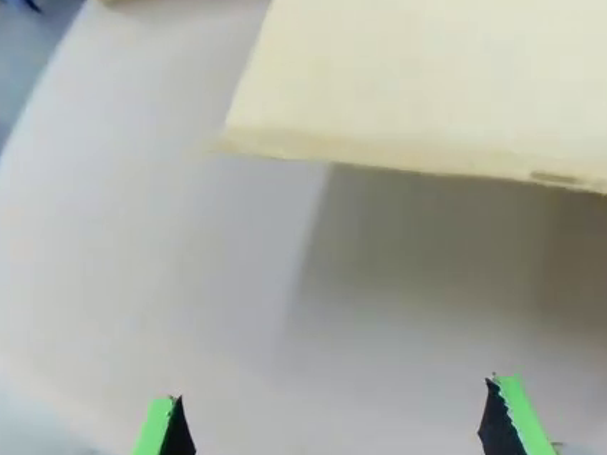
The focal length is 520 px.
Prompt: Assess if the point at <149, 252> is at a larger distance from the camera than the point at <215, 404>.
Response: yes

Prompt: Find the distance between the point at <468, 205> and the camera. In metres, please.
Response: roughly 0.256 m

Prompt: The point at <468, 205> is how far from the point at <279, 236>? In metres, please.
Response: roughly 0.103 m

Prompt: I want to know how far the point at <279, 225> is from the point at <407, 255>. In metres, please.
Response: roughly 0.074 m

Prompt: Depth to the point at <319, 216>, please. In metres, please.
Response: roughly 0.283 m

